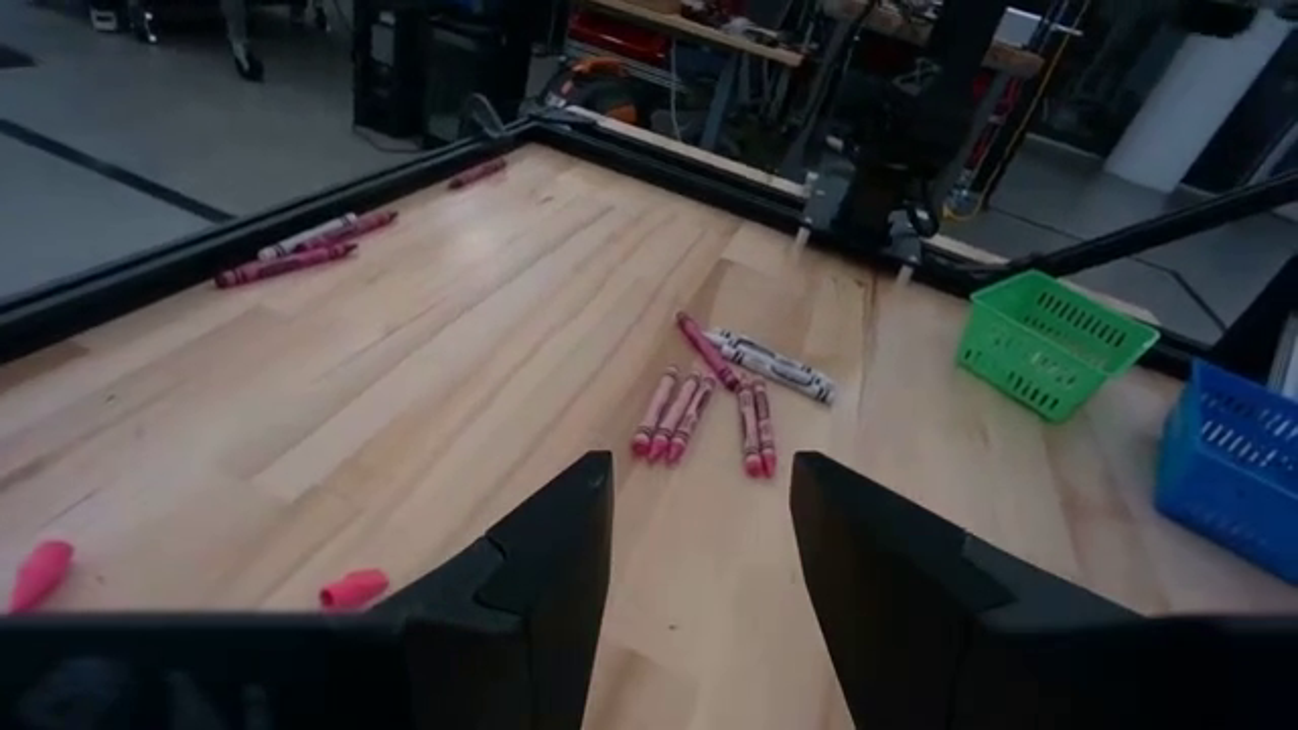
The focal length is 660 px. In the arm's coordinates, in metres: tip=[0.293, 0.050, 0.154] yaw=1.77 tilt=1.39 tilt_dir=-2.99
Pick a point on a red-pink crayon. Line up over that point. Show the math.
Red-pink crayon: at (641, 436)
Spot straight below the gripper: below the image
Offset right in the image: about 0.018 m
Offset up in the image: about 0.200 m
Image right, in the arm's axes = (cos(yaw), sin(yaw)) = (cos(1.77), sin(1.77)) = (-0.198, 0.980)
Image up, in the arm's axes = (-sin(yaw), cos(yaw)) = (-0.980, -0.198)
Move = offset right * image right + offset up * image up = 0.018 * (-0.198, 0.980) + 0.200 * (-0.980, -0.198) = (-0.200, -0.022) m
Goal = tip + move = (0.293, 0.050) + (-0.200, -0.022) = (0.093, 0.028) m
Distance to move = sqrt((-0.200)^2 + (-0.022)^2) = 0.201 m
Lined up to begin with (within 0.02 m)? 0.201 >= 0.02, so no
